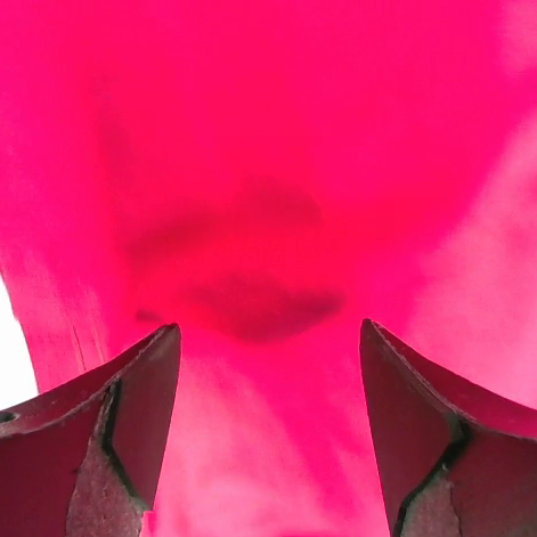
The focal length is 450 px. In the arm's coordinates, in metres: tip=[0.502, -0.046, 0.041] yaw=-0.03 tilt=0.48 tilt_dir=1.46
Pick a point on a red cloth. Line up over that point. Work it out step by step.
Red cloth: at (262, 176)
Where the gripper would land: (267, 314)
Offset right in the picture: about 0.000 m
Offset up in the picture: about 0.049 m
Picture right, in the arm's axes = (cos(yaw), sin(yaw)) = (cos(-0.03), sin(-0.03)) = (1.000, -0.030)
Picture up, in the arm's axes = (-sin(yaw), cos(yaw)) = (0.030, 1.000)
Move = offset right * picture right + offset up * picture up = 0.000 * (1.000, -0.030) + 0.049 * (0.030, 1.000) = (0.001, 0.049) m
Goal = tip + move = (0.502, -0.046) + (0.001, 0.049) = (0.503, 0.003) m
Distance to move = sqrt(0.001^2 + 0.049^2) = 0.049 m
Already lined up (within 0.02 m)? 0.049 >= 0.02, so no
